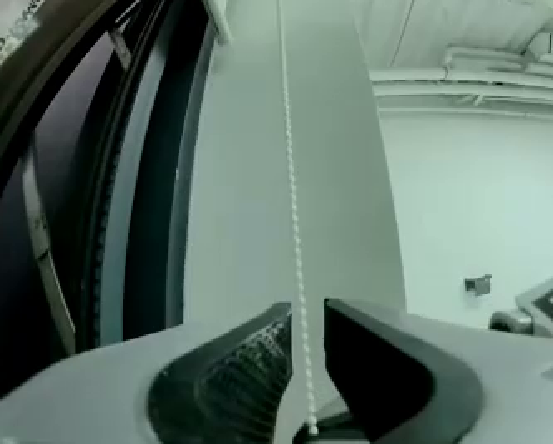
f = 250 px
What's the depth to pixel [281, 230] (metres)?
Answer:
0.26 metres.
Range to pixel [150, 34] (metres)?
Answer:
0.24 metres.
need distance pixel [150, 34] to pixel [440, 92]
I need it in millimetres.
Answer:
1996 millimetres.
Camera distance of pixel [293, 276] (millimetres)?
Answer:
249 millimetres.
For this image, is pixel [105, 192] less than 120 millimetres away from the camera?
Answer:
No.
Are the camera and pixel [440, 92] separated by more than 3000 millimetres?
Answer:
No.
